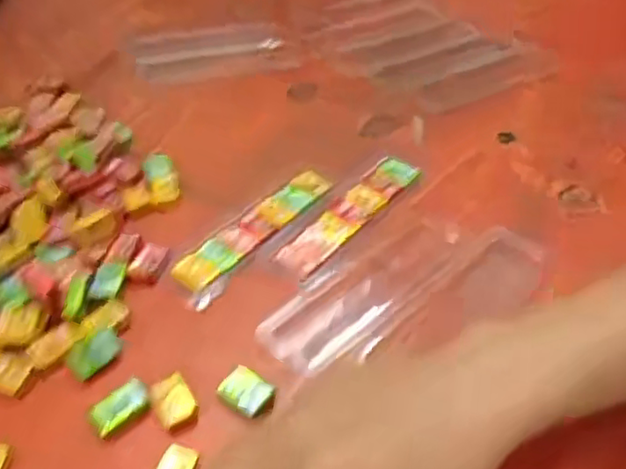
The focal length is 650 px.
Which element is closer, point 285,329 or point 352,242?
point 285,329

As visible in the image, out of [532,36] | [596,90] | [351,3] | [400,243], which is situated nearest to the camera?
[400,243]

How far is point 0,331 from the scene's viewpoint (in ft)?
1.153

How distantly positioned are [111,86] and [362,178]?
0.246 m

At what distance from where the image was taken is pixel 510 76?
51.6 centimetres

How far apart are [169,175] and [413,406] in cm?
26.7

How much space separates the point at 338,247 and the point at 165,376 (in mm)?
128

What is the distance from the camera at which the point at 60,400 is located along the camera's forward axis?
1.090ft

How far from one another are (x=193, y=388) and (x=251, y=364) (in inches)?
1.29

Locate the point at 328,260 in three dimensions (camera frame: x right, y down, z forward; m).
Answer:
(0.009, 0.016, 0.391)

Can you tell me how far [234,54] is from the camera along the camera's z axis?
1.819 ft

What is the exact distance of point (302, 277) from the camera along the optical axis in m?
0.382

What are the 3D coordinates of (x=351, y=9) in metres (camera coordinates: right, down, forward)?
(0.037, -0.218, 0.626)

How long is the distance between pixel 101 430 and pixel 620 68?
0.480m

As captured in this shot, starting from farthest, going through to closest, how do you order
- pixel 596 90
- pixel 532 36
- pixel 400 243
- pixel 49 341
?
pixel 532 36
pixel 596 90
pixel 400 243
pixel 49 341

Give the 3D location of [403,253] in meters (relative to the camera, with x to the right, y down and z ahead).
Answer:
(0.055, 0.011, 0.391)

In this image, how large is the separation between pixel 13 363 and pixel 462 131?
1.096 feet

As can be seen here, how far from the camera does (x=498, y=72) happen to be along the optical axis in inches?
20.47

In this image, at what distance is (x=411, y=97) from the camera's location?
1.677 feet

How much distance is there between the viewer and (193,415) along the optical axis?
32.4cm

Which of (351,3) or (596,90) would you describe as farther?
(351,3)

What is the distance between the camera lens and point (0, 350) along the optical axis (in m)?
0.347
